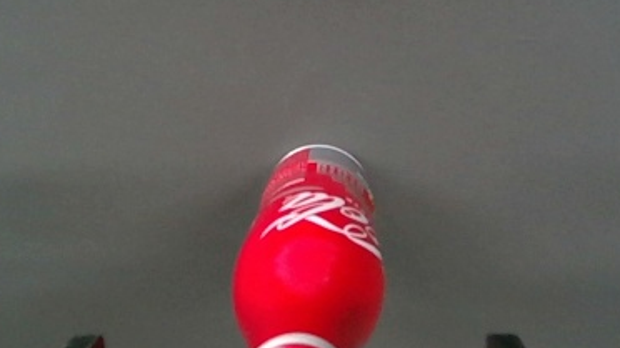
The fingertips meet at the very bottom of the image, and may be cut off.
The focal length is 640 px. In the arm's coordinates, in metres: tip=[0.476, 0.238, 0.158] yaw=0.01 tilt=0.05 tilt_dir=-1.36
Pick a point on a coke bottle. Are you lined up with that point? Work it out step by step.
Coke bottle: pixel (309, 275)
Spot straight below the gripper: (290, 333)
Gap right in the image ≈ 0.004 m
Gap up in the image ≈ 0.004 m
Image right, in the arm's axes = (cos(yaw), sin(yaw)) = (cos(0.01), sin(0.01)) = (1.000, 0.010)
Image up, in the arm's axes = (-sin(yaw), cos(yaw)) = (-0.010, 1.000)
Move = gap right × image right + gap up × image up = 0.004 × (1.000, 0.010) + 0.004 × (-0.010, 1.000) = (0.004, 0.004) m
New position = tip + move = (0.476, 0.238) + (0.004, 0.004) = (0.480, 0.242) m
Distance to move = √(0.004² + 0.004²) = 0.006 m
Lined up (within 0.02 m)? 0.006 < 0.02, so yes
